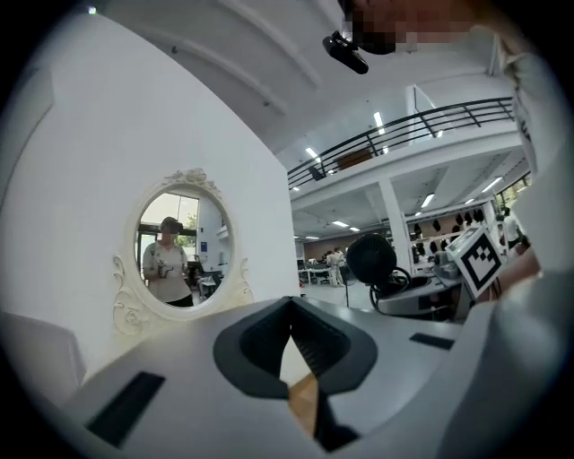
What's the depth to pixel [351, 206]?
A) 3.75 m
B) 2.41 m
A

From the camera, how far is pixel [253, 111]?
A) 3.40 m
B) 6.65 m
A

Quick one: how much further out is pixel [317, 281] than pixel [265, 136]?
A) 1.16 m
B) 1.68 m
B

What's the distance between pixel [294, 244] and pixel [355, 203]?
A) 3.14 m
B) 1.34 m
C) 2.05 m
A

